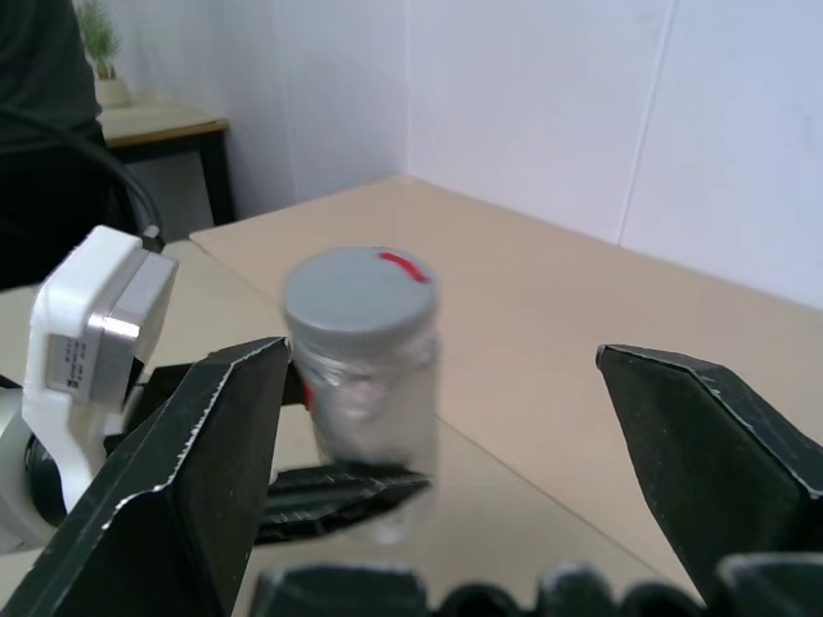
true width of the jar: 4.2 centimeters
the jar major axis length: 6.9 centimeters
